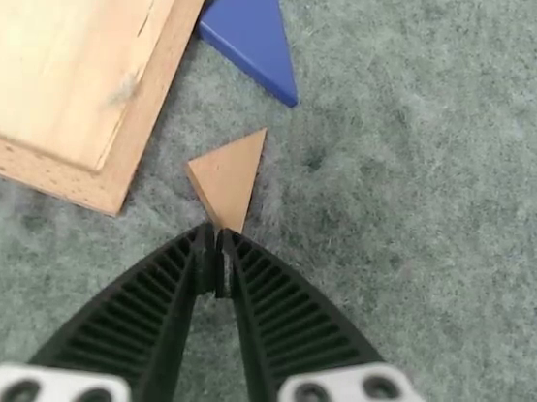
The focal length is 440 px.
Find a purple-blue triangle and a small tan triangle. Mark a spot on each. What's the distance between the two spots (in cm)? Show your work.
Purple-blue triangle: at (254, 29), depth ≈ 16.9 cm
Small tan triangle: at (228, 174), depth ≈ 15.5 cm
Difference across the image ≈ 5.7 cm
Depth difference = 16.9 - 15.5 = 1.4 cm
Total distance = √(difference across the image² + depth difference²) = √(5.7² + 1.4²) = 5.9 cm
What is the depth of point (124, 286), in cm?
10.0
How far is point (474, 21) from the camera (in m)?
0.220
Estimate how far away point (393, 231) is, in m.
0.180
